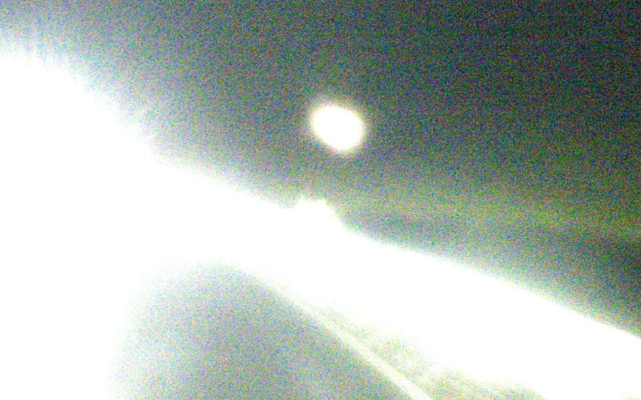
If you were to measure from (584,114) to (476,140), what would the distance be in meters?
2.50

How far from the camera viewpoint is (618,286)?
21.8 meters

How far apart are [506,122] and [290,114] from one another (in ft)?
27.1

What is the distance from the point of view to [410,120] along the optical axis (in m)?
39.9

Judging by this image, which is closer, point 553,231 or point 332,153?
point 553,231

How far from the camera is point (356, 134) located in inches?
1575

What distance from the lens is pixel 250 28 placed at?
39848mm

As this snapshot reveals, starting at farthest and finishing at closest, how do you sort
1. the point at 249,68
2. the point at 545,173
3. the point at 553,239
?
1. the point at 249,68
2. the point at 545,173
3. the point at 553,239

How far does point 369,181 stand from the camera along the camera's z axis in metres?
40.0

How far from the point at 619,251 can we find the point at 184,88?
17214 mm

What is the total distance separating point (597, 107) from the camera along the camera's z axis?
1597 inches

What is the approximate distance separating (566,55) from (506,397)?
33632mm

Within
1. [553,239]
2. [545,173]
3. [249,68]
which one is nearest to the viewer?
[553,239]

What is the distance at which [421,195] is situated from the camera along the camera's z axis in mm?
42888

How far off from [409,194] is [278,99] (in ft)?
10.3

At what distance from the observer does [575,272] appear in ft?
78.9

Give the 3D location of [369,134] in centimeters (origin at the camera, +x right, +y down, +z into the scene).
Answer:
(96, -126, 3989)

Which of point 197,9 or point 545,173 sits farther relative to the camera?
point 197,9

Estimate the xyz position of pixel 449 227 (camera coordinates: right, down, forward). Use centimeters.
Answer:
(250, 54, 3992)

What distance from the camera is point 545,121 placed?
43120 mm

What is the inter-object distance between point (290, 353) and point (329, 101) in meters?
4.94

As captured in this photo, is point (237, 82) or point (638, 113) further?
point (237, 82)

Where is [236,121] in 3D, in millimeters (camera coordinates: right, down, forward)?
(-1640, -1524, 39970)
